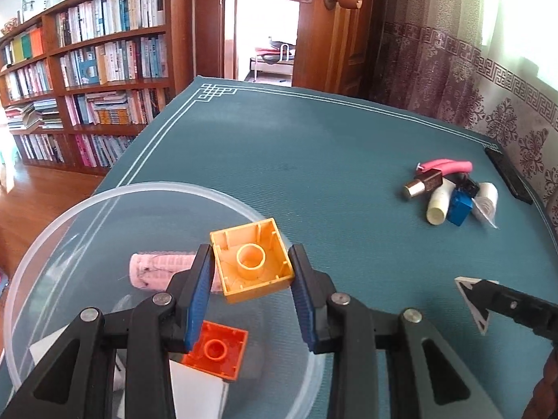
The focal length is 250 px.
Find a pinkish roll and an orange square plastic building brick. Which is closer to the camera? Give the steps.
Pinkish roll: pixel (150, 270), depth ~ 14.9 cm
Orange square plastic building brick: pixel (254, 264), depth ~ 12.1 cm
Comparison: 12.1 < 14.9
Answer: orange square plastic building brick
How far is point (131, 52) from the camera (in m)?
0.944
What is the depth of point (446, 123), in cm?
43.2
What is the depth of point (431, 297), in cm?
15.7
